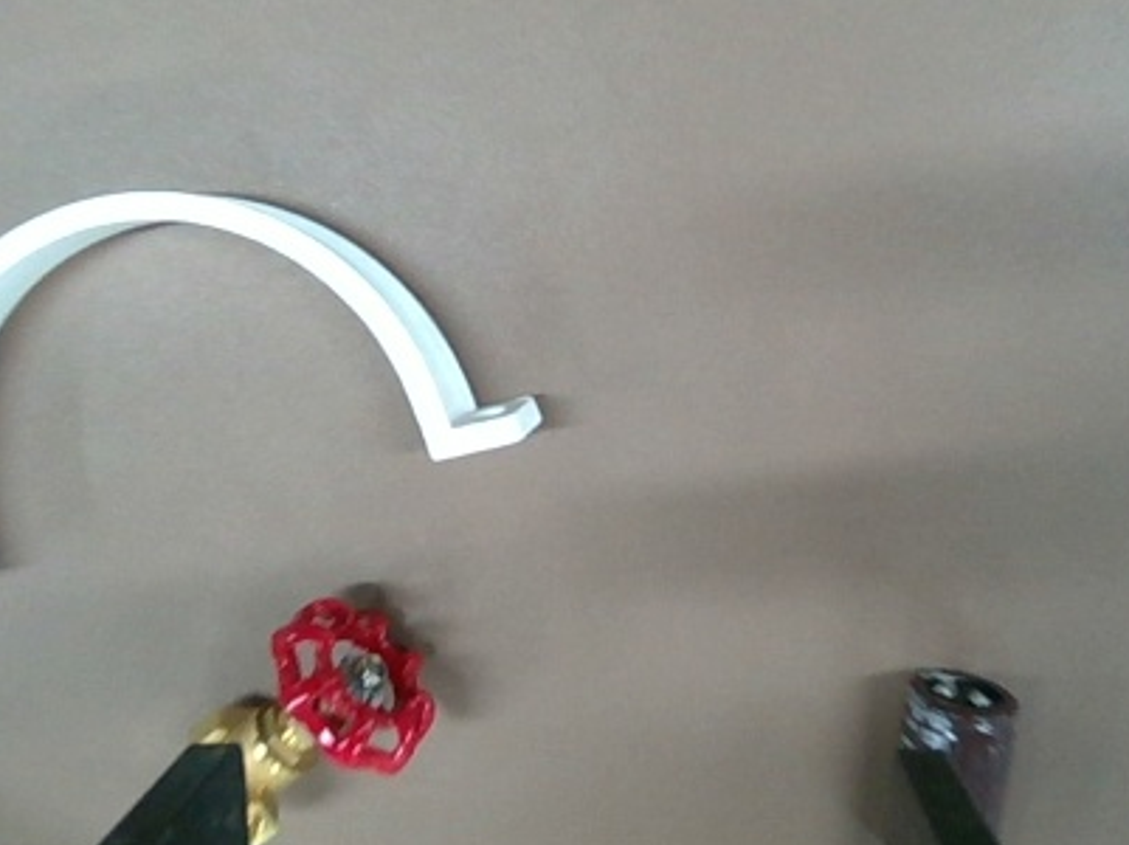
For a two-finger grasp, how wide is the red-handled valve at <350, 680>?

about 4.8 centimeters

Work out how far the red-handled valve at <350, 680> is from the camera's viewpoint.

about 29.1 centimeters

